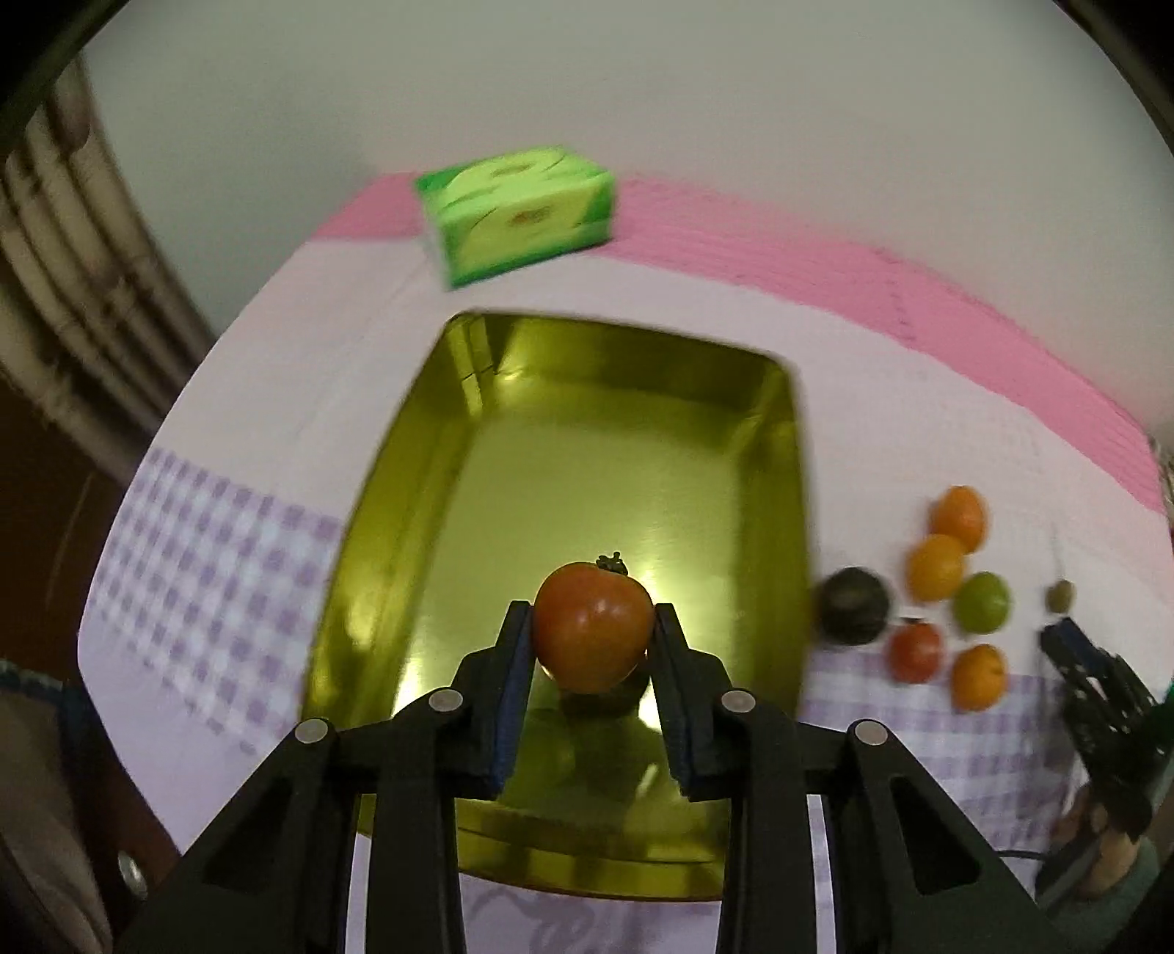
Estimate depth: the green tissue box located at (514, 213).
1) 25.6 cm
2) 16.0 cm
1
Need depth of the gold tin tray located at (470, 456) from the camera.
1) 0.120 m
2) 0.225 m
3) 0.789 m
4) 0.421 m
2
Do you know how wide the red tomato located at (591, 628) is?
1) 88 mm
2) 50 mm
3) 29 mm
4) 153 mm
3
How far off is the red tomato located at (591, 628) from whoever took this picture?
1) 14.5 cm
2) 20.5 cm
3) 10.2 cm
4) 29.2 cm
3
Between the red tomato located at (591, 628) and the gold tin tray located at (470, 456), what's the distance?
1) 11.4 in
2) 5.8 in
2
